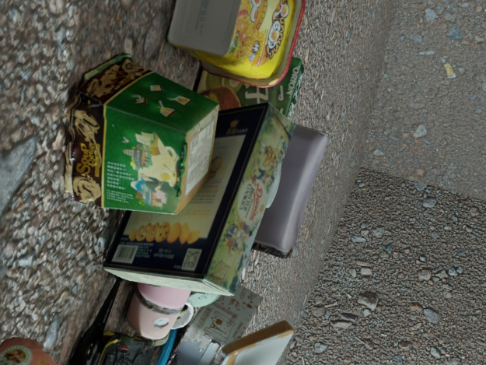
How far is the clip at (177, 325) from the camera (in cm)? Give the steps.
Edges: (151, 344), (191, 307)
Actual size ≈ 7.5 cm
Apparent size = √((191 − 151)² + (344 − 307)²) = 54 px
Focal length ≈ 710 px
Depth = focal length × actual size / apparent size = 710 × 7.5 / 54 = 98.6 cm
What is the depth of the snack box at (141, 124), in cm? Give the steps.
Edges: (126, 53), (126, 210)
Actual size ≈ 14.0 cm
Apparent size = 210 − 53 = 157 px
Depth = focal length × actual size / apparent size = 710 × 14.0 / 157 = 63.3 cm
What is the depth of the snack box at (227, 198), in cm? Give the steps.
Edges: (239, 108), (165, 286)
Actual size ≈ 19.5 cm
Apparent size = √((239 − 165)² + (286 − 108)²) = 193 px
Depth = focal length × actual size / apparent size = 710 × 19.5 / 193 = 71.7 cm
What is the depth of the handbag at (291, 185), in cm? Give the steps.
Edges: (313, 128), (271, 254)
Actual size ≈ 20.0 cm
Apparent size = √((313 − 271)² + (254 − 128)²) = 133 px
Depth = focal length × actual size / apparent size = 710 × 20.0 / 133 = 106.8 cm
